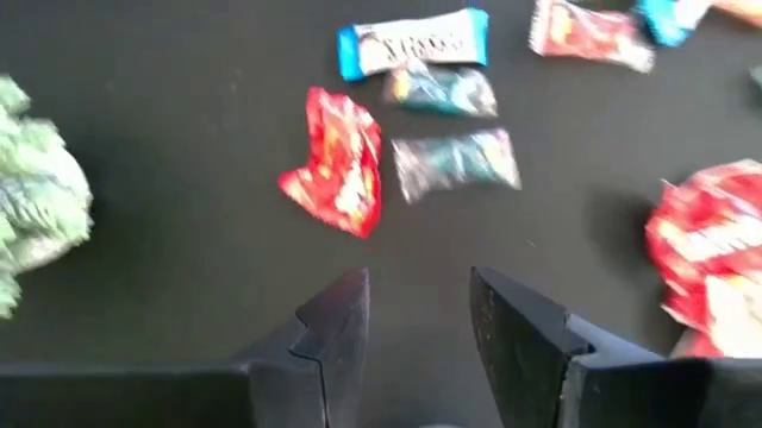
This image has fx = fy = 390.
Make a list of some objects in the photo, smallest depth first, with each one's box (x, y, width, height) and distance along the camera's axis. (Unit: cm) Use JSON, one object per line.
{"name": "green leafy plant", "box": [0, 75, 92, 244], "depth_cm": 18.7}
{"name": "red candy wrapper", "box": [645, 160, 117, 198], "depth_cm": 21.8}
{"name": "red candy wrapper", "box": [530, 0, 125, 73], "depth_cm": 23.5}
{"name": "green wrapped candy", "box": [385, 59, 113, 58], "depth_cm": 24.0}
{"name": "red candy wrapper", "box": [279, 88, 102, 150], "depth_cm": 24.1}
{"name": "blue candy wrapper", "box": [337, 8, 151, 73], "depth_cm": 24.3}
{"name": "green wrapped candy", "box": [392, 128, 128, 75], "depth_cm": 24.6}

